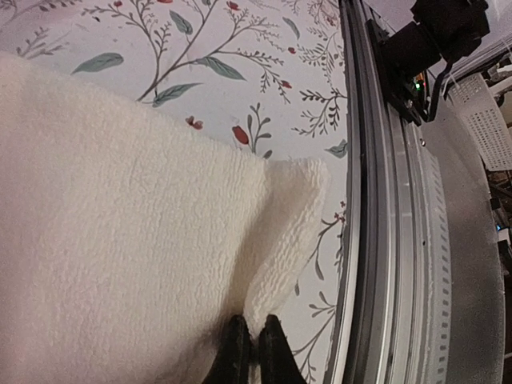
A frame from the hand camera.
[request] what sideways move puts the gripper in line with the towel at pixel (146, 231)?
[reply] 3.8cm to the left
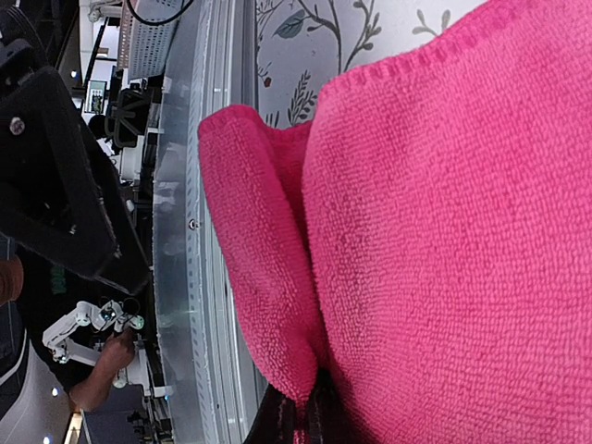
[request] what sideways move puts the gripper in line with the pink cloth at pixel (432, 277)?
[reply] 2.5cm to the right
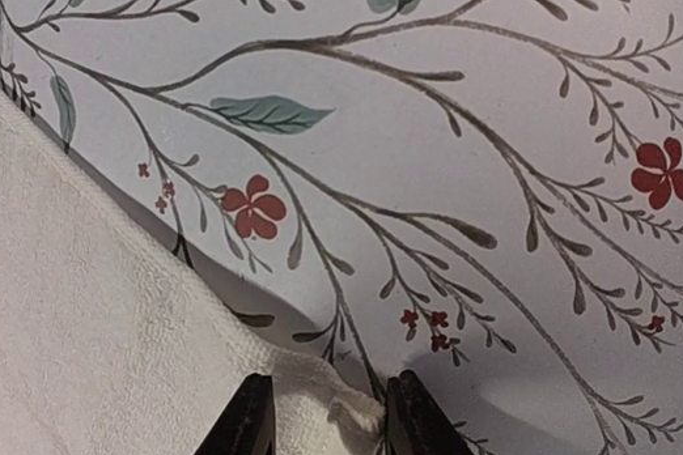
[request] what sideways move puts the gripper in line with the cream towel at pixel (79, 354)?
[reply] 8.8cm to the left
